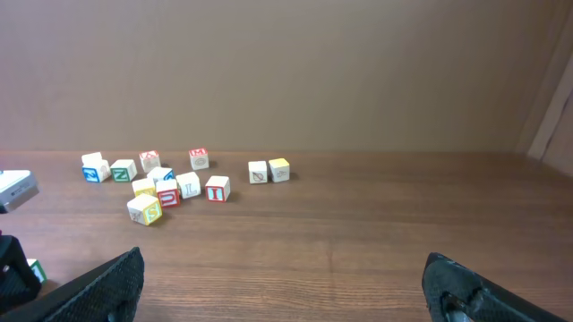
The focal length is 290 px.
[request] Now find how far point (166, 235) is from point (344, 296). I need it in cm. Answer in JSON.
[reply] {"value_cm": 23.9}
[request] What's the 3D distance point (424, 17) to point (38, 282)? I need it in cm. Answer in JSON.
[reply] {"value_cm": 67.4}
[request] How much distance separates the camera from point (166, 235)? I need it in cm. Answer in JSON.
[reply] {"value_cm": 38.5}
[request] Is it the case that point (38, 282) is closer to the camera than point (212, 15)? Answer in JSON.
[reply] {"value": true}
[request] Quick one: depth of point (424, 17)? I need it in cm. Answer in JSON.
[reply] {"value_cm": 52.3}
